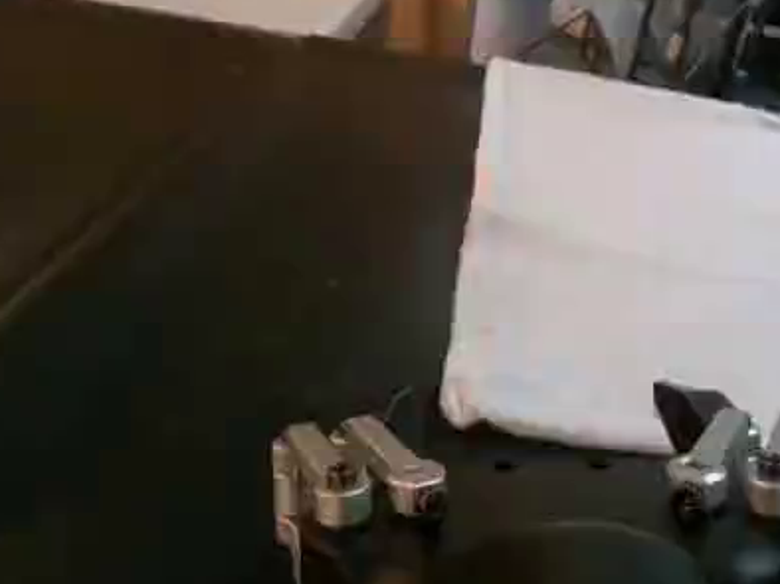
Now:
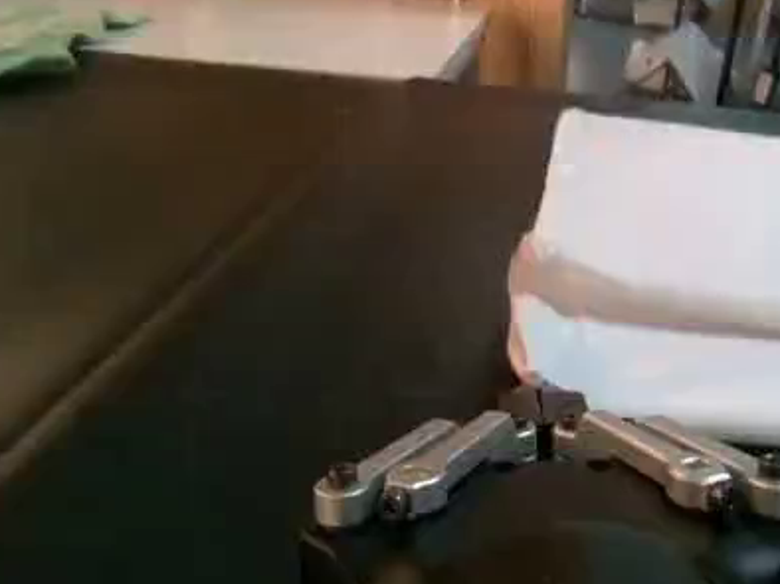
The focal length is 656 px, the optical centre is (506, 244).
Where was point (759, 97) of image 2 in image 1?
[670, 57]
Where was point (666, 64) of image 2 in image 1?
[587, 13]
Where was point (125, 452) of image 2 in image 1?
[17, 384]
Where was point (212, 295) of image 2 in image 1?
[97, 251]
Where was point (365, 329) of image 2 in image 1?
[231, 285]
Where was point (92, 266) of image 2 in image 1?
out of view
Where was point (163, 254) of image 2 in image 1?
[51, 210]
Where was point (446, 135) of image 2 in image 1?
[331, 100]
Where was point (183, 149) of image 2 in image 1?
[71, 101]
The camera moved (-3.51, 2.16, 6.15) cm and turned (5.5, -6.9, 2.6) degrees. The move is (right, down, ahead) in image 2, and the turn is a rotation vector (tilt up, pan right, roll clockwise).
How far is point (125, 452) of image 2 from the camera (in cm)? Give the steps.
In image 1: (17, 384)
Lens distortion: small
Without the rotation = (17, 384) rotated by (-5.5, 6.9, -2.6) degrees = (127, 457)
Disparity in y = 457 − 452 = 5 px, too small to triangulate
Depth ≈ 20.1 cm
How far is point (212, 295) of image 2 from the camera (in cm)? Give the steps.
In image 1: (97, 251)
Lens distortion: small
Without the rotation = (97, 251) rotated by (-5.5, 6.9, -2.6) degrees = (199, 328)
Disparity in y = 328 − 295 = 33 px
Pixels from centre = 328 − 244 = 84 px
Depth = (focal length × move down − pixels from centre × move ahead) / disparity = (656 × 2.16 − 84 × 6.15) / 33 = (1416.96 − 516.6) / 33 = 900.36 / 33 = 27.3 cm
